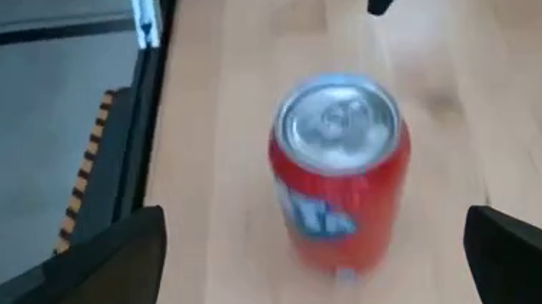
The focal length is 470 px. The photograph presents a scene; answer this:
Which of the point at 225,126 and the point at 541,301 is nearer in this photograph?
the point at 541,301

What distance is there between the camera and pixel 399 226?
304mm

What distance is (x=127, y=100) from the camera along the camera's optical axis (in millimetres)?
397

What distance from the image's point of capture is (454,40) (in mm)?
387

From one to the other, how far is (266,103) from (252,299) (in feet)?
0.511

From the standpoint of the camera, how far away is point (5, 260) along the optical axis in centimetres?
126.7

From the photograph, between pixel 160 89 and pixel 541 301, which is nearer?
pixel 541 301

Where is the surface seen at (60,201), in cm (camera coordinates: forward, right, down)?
(135.3, -60.6, 14.4)

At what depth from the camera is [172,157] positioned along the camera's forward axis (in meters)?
0.360

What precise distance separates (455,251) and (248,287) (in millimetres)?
132

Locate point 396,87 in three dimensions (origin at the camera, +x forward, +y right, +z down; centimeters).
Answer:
(36.7, 9.8, -5.0)

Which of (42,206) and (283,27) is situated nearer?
(283,27)

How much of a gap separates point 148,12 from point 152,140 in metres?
0.128

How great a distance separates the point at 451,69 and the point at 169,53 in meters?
0.243

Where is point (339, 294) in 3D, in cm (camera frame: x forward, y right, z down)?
(28.5, 4.2, 8.7)

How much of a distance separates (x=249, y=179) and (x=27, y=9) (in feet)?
6.250

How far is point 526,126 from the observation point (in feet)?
1.090

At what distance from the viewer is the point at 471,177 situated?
0.316 meters

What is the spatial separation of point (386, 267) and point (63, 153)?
1364 millimetres

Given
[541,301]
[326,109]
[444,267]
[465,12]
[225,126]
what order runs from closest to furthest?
[541,301], [326,109], [444,267], [225,126], [465,12]

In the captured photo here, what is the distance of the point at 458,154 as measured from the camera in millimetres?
327

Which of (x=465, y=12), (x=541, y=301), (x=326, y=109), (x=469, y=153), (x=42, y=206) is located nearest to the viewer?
(x=541, y=301)

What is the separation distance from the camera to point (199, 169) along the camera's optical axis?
0.351 metres
